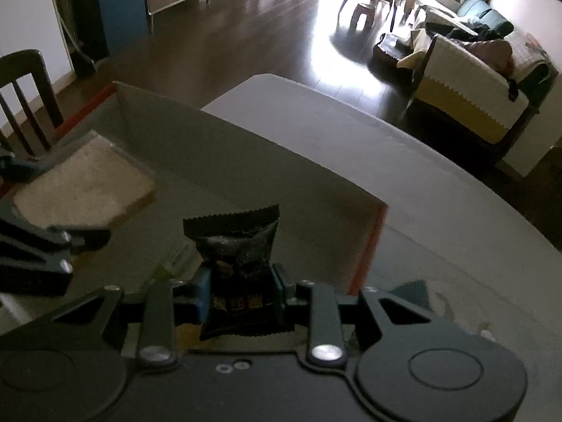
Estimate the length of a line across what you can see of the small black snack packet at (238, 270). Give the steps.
True span ≈ 5.8 cm
Opposite edges: (230, 214), (249, 335)
Span in pixels = √((249 − 230)² + (335 − 214)²) = 122 px
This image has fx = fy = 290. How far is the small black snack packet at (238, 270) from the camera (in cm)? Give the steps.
Depth = focal length × true span ÷ span in pixels = 290 × 5.8 ÷ 122 = 13.8 cm
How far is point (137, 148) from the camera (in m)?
0.328
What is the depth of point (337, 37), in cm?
219.7
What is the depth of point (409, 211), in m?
0.332
